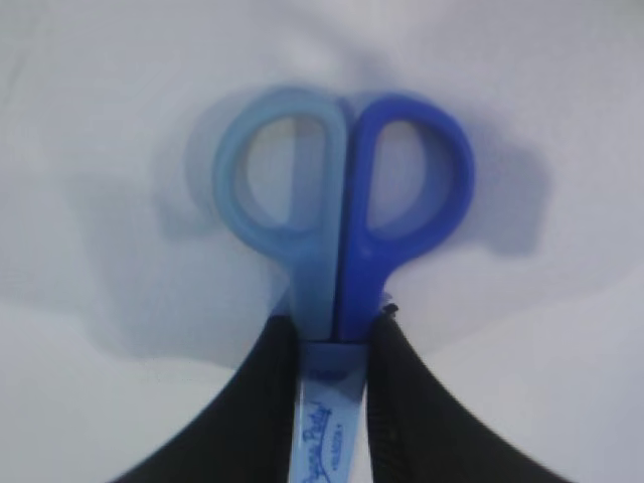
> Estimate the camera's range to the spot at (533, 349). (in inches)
about 4.7 in
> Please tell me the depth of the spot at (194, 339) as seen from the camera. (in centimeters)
about 11.0 cm
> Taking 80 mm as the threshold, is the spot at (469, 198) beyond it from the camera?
yes
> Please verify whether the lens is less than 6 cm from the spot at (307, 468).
no
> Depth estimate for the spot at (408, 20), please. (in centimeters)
about 8.4 cm
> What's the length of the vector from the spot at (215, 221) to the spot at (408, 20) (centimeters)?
about 5.1 cm
